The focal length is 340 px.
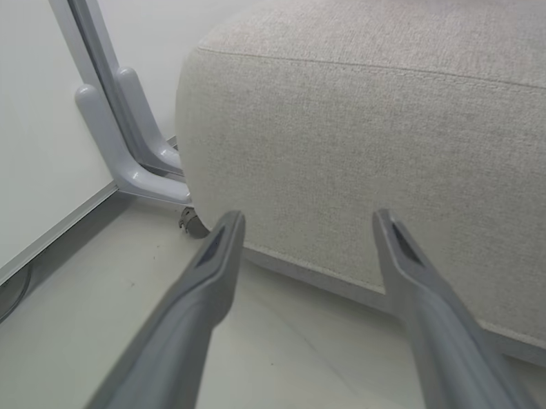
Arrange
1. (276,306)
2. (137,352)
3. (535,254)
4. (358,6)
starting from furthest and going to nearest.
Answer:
(276,306)
(358,6)
(535,254)
(137,352)

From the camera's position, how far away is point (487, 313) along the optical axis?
28.2cm

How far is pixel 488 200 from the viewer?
0.732ft

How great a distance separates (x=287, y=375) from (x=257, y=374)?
37 mm

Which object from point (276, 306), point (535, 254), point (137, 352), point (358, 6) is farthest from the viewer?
point (276, 306)

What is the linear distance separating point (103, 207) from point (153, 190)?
0.15 meters

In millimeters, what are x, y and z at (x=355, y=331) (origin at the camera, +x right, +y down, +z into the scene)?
(111, 170, 442)

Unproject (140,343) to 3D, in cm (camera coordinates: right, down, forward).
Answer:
(-2.5, 2.7, 6.9)

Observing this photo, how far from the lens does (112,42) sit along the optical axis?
22.28 inches

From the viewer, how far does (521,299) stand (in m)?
0.25

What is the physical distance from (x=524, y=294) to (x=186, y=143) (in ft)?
1.14

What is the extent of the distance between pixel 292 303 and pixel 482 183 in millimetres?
333

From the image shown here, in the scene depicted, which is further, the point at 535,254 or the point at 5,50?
the point at 5,50

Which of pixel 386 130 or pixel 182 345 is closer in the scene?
pixel 182 345

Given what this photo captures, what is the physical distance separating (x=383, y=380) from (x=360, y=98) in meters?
0.33

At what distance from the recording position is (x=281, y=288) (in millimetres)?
510

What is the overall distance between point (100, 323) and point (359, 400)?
0.37 m

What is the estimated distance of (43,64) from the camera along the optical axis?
0.48m

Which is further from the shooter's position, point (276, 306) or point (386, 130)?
point (276, 306)

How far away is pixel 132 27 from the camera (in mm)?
589

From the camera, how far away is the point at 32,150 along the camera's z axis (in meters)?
0.50

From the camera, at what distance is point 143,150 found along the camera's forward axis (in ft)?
2.19

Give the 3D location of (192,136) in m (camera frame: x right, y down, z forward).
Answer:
(-0.081, -0.071, 0.360)
